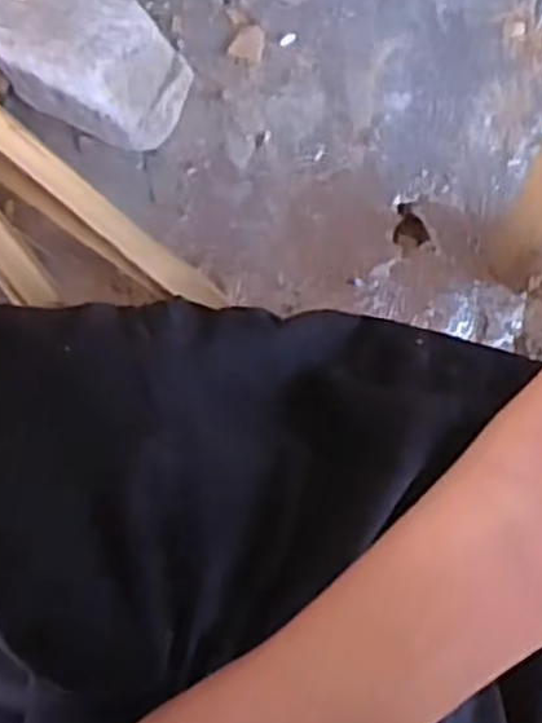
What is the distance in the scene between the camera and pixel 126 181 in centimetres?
73.8

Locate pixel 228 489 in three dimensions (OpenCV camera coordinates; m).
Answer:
(-0.023, 0.070, 0.490)

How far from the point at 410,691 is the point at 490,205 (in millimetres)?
501

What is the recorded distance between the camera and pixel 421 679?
1.010ft

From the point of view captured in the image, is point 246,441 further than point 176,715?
Yes

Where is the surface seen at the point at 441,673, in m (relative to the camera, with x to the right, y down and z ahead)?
(0.058, 0.106, 0.305)

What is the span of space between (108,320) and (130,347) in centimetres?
2.5

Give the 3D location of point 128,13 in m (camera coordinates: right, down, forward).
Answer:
(-0.104, -0.255, 0.669)

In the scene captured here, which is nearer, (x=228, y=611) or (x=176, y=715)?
(x=176, y=715)

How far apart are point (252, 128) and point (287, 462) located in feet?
1.110

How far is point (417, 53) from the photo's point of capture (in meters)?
0.774

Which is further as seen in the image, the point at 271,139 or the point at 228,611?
the point at 271,139

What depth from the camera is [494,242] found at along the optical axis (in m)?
0.719

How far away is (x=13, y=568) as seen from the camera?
0.416 meters

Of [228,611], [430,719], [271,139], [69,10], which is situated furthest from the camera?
[271,139]

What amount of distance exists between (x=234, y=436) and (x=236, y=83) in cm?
36.9

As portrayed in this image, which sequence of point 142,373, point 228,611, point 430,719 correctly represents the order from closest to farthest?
point 430,719 < point 228,611 < point 142,373

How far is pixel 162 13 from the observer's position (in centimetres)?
79.4

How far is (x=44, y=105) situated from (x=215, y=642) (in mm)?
475

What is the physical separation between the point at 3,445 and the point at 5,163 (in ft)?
1.006

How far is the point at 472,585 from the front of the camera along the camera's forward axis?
274 millimetres

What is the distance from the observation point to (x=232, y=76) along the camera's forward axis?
2.528 feet

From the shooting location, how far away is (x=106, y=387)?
0.499 meters
